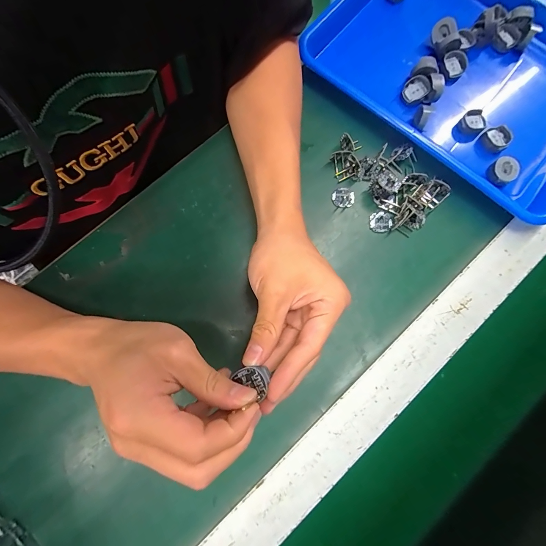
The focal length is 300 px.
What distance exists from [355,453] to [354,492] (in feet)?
1.171

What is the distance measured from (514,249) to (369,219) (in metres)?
0.158

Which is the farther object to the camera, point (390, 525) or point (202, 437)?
point (390, 525)

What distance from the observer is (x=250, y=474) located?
0.927ft

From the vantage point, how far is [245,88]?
29.2cm

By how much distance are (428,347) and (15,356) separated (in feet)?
1.158

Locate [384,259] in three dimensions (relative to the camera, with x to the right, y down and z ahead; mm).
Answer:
(121, -15, 329)

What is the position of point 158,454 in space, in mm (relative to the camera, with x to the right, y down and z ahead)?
(-63, 100, 167)

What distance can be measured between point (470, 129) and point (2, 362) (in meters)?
0.498

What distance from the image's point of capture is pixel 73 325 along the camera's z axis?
221 millimetres

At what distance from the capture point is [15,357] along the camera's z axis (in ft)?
0.730

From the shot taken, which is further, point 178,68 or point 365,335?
point 365,335

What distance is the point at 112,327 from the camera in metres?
0.217

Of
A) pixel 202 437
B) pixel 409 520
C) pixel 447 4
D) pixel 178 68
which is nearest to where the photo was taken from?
pixel 202 437

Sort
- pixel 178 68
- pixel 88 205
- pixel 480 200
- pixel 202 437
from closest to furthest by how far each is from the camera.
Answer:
pixel 202 437 < pixel 178 68 < pixel 88 205 < pixel 480 200

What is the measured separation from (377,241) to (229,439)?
24.7 centimetres

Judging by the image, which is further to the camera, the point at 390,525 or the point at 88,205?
the point at 390,525

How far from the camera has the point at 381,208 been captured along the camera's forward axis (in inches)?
13.13

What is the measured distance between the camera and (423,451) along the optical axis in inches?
21.66

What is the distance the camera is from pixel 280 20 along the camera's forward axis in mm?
262

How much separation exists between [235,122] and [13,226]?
0.222 metres

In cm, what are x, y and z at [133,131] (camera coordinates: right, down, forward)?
(-11.8, -11.9, 25.7)

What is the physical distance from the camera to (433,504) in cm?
50.1
